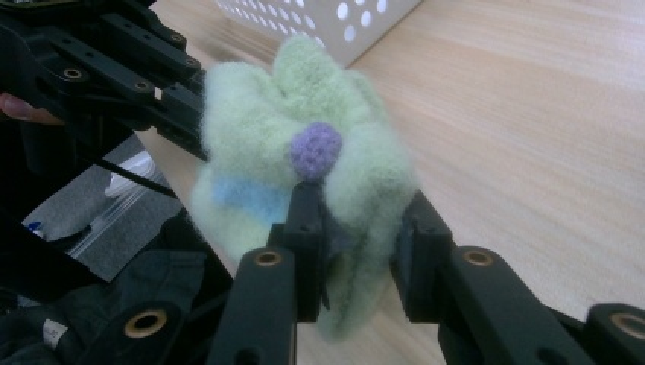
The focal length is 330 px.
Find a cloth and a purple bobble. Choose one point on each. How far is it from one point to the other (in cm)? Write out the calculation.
Cloth: at (297, 126), depth ≈ 9.6 cm
Purple bobble: at (317, 143), depth ≈ 9.2 cm
Difference across the image ≈ 0.8 cm
Depth difference = 9.6 - 9.2 = 0.4 cm
Total distance = √(difference across the image² + depth difference²) = √(0.8² + 0.4²) = 0.9 cm
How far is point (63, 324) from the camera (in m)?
0.282
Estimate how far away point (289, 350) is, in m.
0.047
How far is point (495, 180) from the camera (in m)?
0.149
